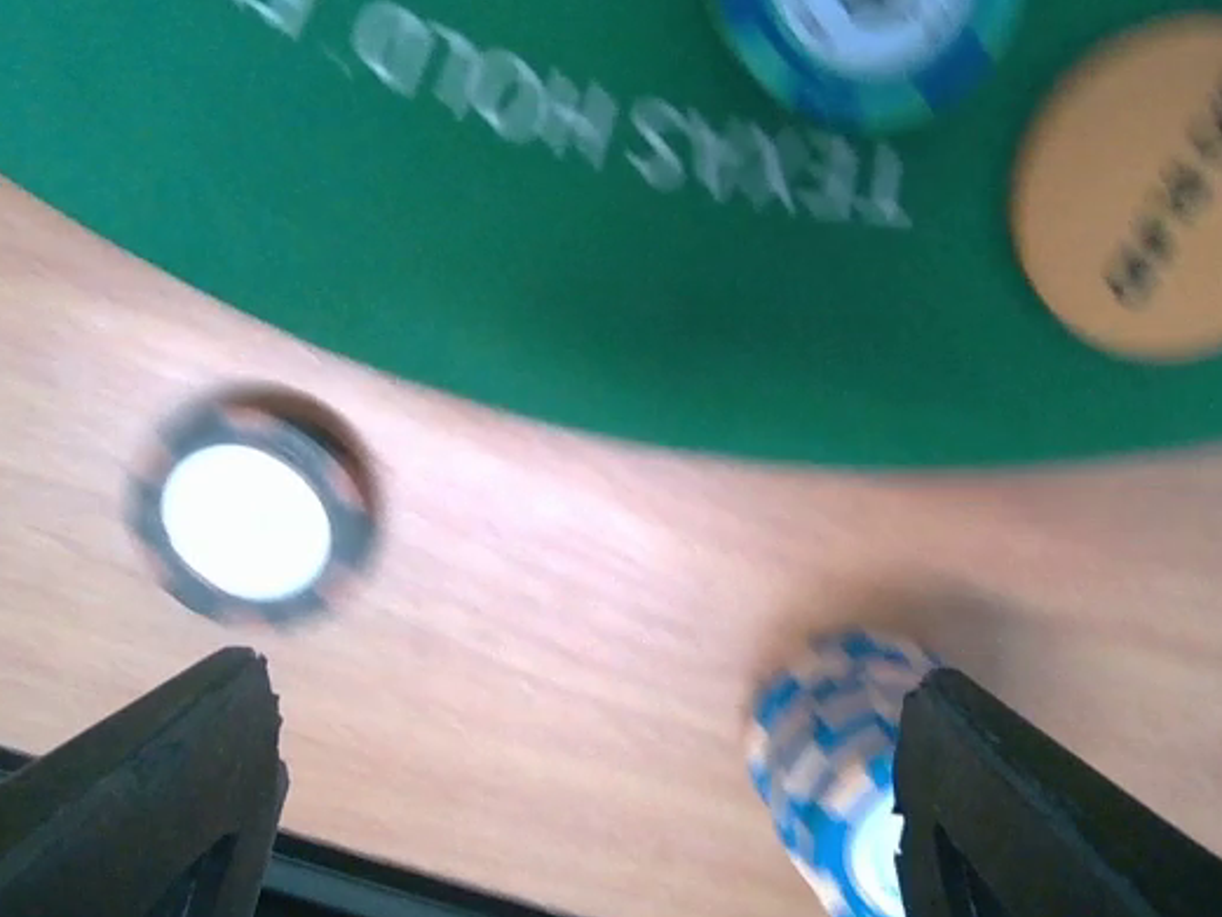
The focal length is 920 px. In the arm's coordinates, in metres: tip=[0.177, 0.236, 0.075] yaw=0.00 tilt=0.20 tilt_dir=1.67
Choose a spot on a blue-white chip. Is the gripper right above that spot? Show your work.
Blue-white chip: at (822, 751)
Where the gripper would land: (606, 492)
Error right in the image ~ 0.036 m
Error up in the image ~ -0.036 m
Image right, in the arm's axes = (cos(yaw), sin(yaw)) = (cos(0.00), sin(0.00)) = (1.000, 0.000)
Image up, in the arm's axes = (-sin(yaw), cos(yaw)) = (0.000, 1.000)
Move = error right * image right + error up * image up = 0.036 * (1.000, 0.000) + (-0.036) * (0.000, 1.000) = (0.036, -0.036) m
Target = tip + move = (0.177, 0.236) + (0.036, -0.036) = (0.213, 0.200) m
Distance to move = sqrt(0.036**2 + (-0.036)**2) = 0.051 m
Lined up (within 0.02 m)? 0.051 >= 0.02, so no
